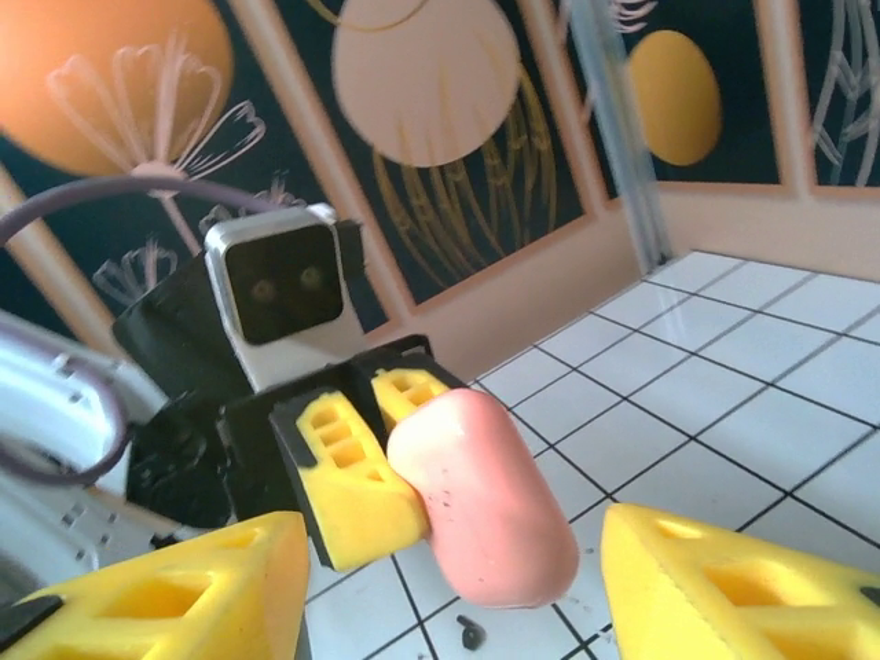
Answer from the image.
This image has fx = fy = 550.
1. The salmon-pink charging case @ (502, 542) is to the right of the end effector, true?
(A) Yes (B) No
A
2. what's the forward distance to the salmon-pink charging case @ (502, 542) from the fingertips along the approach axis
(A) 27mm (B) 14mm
A
